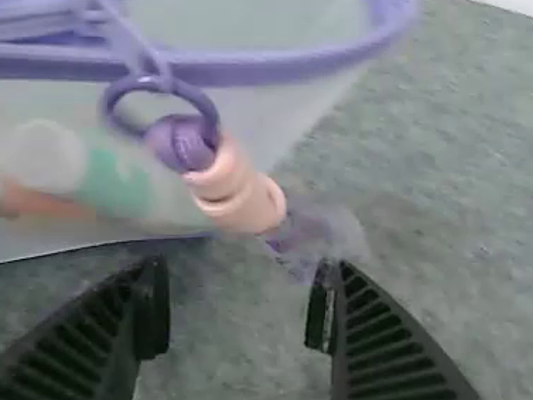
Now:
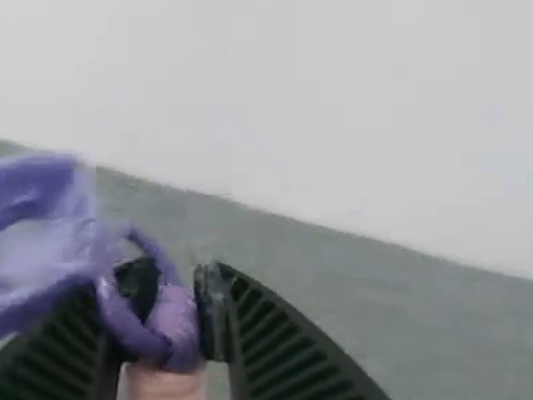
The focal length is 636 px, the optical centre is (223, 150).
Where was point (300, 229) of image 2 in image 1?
[514, 30]
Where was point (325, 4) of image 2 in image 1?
out of view
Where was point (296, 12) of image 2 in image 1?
out of view
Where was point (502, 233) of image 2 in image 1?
out of view
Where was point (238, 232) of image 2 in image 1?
[444, 29]
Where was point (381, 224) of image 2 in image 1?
out of view
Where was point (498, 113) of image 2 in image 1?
out of view
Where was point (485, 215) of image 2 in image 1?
out of view
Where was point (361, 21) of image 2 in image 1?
out of view
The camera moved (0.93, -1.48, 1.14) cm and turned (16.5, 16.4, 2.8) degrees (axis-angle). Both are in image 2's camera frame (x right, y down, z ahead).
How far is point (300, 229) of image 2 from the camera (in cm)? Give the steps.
In image 1: (514, 30)
Lens distortion: small
Corrected for the turn = (514, 30) rotated by (-16.5, -16.4, -2.8) degrees = (310, 210)
Parallax in y = 210 - 229 = -19 px
Pixels from centre = 210 - 150 = 60 px
Depth = (focal length × move down - pixels from centre × move ahead) / parallax = (636 × (-1.48) - 60 × 1.14) / (-19) = (-941.28 - 68.4) / (-19) = -1009.68 / (-19) = 53.1 cm
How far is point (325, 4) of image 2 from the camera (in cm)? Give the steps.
In image 1: out of view, so can't triangulate
Estimated depth ≈ 47.2 cm
